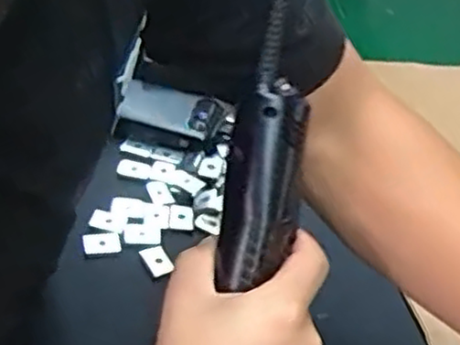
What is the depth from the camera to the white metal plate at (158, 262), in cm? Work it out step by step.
Opposite edges: (148, 248), (166, 276)
Physical size parallel to the image plane: about 2.6 cm
Apparent size = sqrt((166 - 148)^2 + (276 - 248)^2) = 33 px
Focal length: about 710 px
Distance = focal length * physical size / apparent size = 710 * 2.6 / 33 = 55.9 cm
